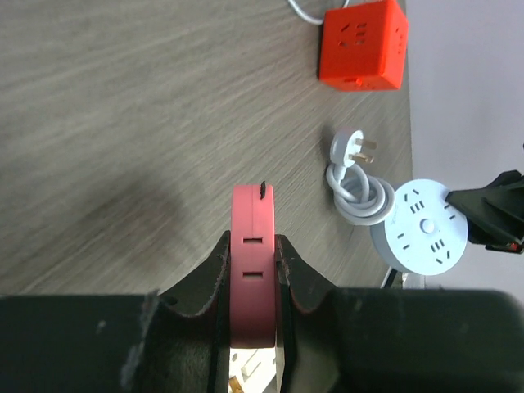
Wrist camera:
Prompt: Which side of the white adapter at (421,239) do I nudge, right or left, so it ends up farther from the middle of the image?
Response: left

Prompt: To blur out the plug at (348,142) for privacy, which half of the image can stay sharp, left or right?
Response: left

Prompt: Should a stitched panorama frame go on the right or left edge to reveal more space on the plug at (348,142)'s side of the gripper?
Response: right

